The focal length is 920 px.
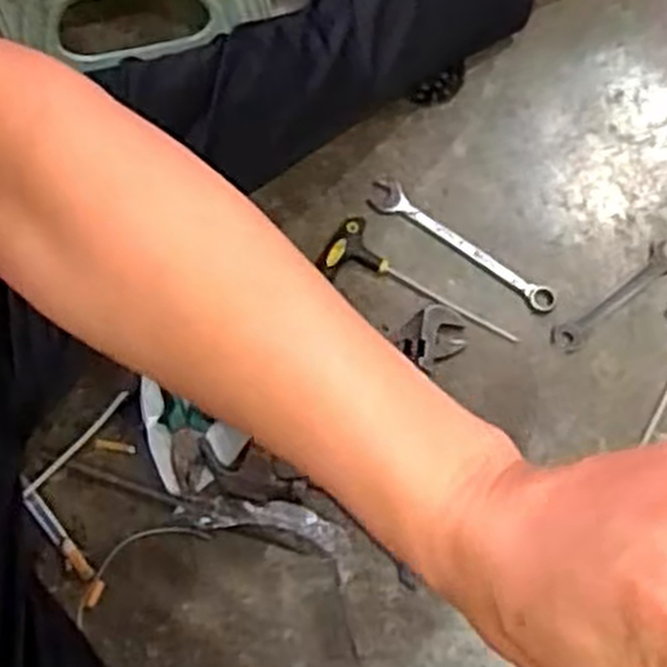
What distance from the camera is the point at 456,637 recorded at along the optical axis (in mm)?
855

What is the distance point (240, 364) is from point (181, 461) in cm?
56.6

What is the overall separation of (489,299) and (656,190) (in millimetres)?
214

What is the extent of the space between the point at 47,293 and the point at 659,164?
76.2 centimetres

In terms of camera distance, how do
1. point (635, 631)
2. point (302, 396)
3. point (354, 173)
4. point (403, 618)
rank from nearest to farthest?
point (635, 631), point (302, 396), point (403, 618), point (354, 173)

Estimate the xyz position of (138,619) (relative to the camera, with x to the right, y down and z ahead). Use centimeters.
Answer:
(-17.9, 26.2, 86.2)

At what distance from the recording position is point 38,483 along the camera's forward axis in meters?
0.878

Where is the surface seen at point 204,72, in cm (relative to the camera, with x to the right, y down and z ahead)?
(-9.9, -20.0, 68.8)

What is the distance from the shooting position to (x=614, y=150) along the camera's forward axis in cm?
94.9

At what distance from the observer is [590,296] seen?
91.8cm

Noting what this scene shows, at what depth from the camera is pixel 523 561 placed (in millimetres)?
280

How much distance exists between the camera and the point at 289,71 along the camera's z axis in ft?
2.389

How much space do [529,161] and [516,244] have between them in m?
0.090

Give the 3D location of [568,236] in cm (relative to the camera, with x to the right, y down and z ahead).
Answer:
(24.0, -10.0, 93.5)

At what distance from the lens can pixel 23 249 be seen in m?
0.345

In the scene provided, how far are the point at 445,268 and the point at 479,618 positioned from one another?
643 mm

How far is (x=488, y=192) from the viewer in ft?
3.099

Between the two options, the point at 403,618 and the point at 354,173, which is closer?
the point at 403,618

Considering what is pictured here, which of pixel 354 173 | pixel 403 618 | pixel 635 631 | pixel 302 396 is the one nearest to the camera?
pixel 635 631

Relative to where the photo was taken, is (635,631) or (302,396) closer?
(635,631)

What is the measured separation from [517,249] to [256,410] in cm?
64.7

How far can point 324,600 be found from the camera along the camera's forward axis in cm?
85.8

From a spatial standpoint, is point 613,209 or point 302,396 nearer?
point 302,396
